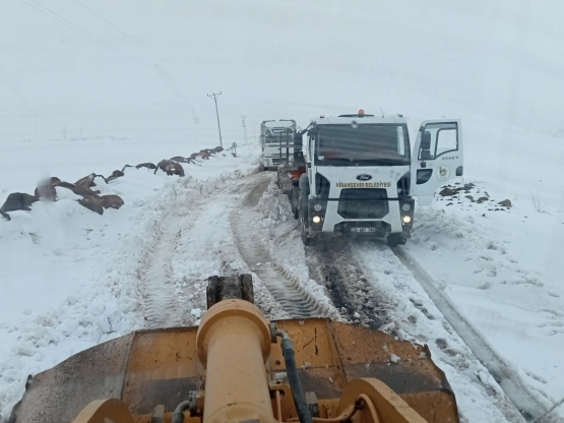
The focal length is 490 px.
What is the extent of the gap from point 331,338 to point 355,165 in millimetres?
5327

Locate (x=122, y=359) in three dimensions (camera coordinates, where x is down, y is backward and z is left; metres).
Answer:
(1.14, -3.72, 1.23)

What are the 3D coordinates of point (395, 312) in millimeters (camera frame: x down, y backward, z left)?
(1258, -6089, -1414)

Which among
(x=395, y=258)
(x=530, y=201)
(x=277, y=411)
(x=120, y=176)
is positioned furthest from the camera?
(x=120, y=176)

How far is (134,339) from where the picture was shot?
3.94 m

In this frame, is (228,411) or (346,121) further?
(346,121)

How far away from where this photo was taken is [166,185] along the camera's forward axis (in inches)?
594

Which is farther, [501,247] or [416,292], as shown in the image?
[501,247]

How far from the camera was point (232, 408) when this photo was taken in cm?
166

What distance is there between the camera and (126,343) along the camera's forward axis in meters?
3.92

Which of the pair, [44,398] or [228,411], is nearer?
[228,411]

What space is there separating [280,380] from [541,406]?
2.50 metres

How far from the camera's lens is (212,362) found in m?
2.01

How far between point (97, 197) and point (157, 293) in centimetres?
560

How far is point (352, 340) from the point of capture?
154 inches

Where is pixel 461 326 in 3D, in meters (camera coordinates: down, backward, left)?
(1.35, -5.74, -2.10)

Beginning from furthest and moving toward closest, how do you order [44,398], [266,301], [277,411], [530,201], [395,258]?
[530,201] > [395,258] > [266,301] > [44,398] > [277,411]

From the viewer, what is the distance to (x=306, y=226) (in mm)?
9267

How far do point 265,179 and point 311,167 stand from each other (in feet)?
32.7

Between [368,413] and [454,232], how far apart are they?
7763mm

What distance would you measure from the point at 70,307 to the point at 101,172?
14188 millimetres

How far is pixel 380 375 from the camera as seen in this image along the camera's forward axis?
11.6 ft

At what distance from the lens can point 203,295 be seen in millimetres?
6788
